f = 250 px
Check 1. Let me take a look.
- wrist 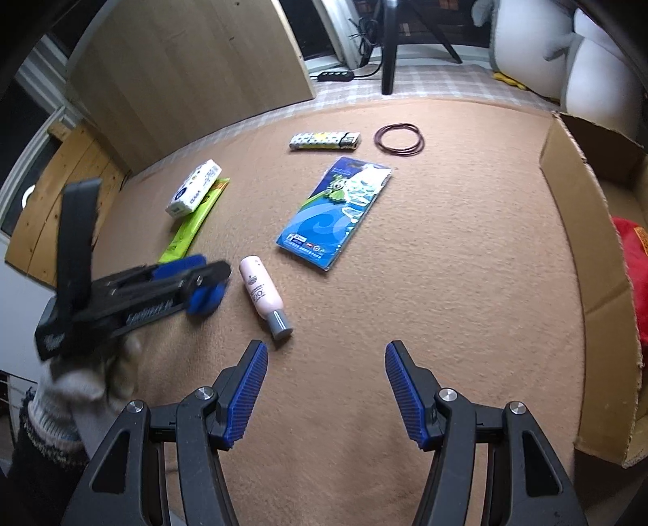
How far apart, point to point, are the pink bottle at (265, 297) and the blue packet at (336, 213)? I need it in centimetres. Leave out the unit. 9.0
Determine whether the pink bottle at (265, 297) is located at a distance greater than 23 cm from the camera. no
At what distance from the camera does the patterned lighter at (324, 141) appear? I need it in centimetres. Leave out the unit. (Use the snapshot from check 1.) 24.0
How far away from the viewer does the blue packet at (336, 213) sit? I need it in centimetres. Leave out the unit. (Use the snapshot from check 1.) 20.3
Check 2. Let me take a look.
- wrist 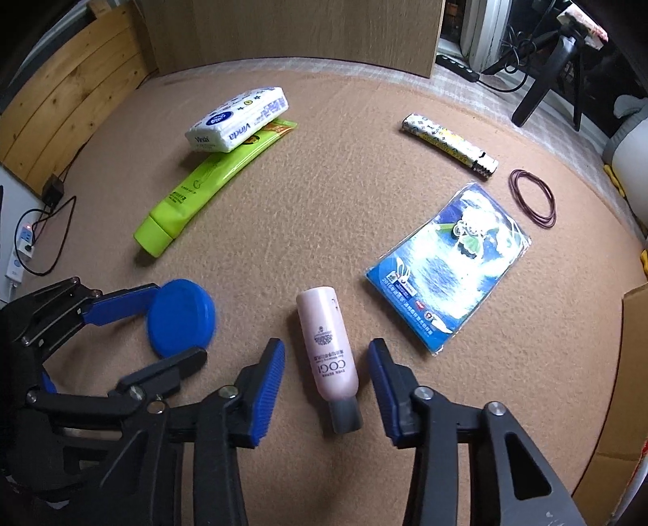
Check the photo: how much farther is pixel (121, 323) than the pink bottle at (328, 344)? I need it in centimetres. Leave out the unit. 3.6
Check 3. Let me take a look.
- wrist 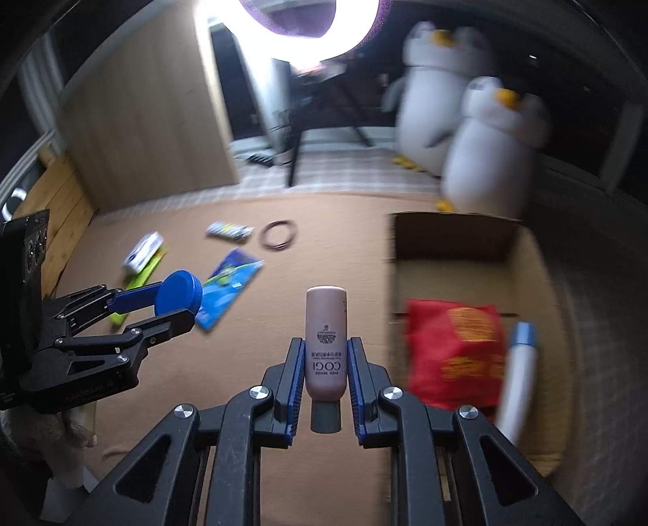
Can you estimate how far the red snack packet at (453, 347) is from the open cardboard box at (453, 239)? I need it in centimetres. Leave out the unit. 13.6
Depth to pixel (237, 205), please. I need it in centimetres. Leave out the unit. 39.5
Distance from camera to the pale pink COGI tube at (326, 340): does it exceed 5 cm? yes
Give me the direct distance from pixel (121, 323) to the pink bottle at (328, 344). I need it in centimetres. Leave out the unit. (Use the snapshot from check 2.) 16.7
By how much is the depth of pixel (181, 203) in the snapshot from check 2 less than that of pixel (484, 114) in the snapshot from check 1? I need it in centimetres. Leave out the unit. 4.9
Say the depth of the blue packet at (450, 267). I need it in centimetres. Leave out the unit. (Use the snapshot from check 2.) 12.9
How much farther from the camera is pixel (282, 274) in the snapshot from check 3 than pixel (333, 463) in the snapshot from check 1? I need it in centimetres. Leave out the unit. 16.7
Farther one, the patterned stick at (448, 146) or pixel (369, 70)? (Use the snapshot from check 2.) pixel (369, 70)
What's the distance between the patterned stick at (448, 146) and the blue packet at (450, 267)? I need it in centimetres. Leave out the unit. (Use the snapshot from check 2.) 10.3
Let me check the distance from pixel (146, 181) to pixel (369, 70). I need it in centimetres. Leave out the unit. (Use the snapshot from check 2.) 28.2
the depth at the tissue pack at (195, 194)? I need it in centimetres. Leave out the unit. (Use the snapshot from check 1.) 25.8
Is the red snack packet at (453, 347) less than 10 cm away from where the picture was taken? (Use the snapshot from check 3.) no
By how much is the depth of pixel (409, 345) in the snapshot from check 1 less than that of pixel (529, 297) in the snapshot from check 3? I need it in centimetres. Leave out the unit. 5.4
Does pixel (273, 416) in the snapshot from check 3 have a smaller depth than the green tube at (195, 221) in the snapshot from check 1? yes
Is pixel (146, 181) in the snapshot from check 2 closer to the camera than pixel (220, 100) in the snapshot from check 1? yes
